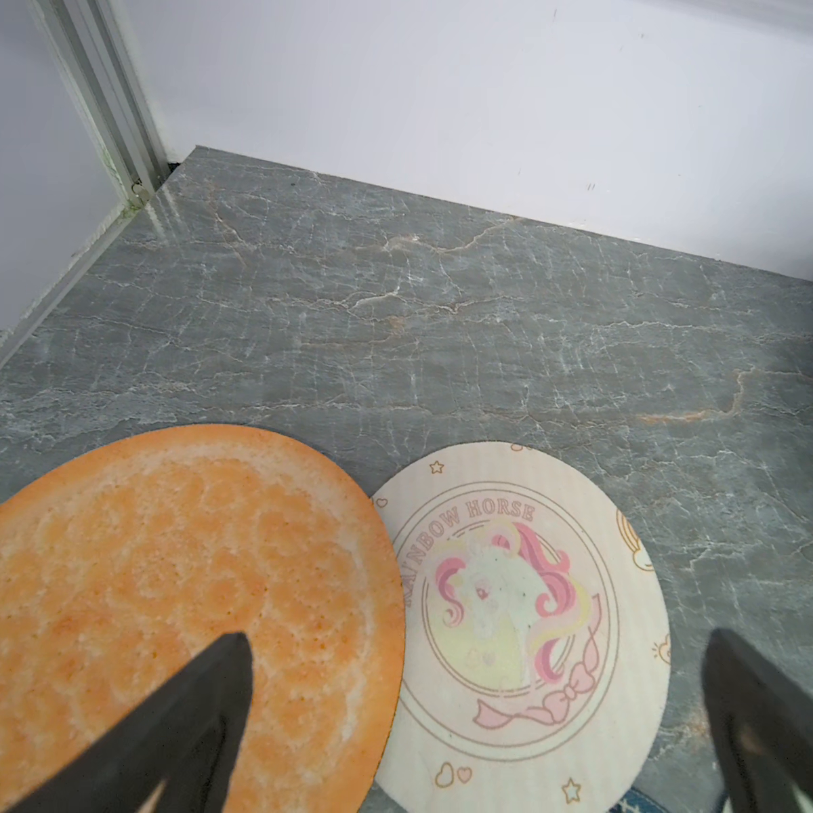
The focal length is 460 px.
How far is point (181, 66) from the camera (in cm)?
35.9
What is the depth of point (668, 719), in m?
0.223
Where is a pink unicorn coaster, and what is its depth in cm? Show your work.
Location: (538, 645)
Opposite edges: (406, 629), (667, 626)
Apparent span = sqrt((667 - 406)^2 + (629 - 626)^2) = 261 px
Actual span: about 13.8 cm
Depth = focal length * actual span / apparent span = 460 * 13.8 / 261 = 24.3 cm
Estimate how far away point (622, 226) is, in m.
0.421
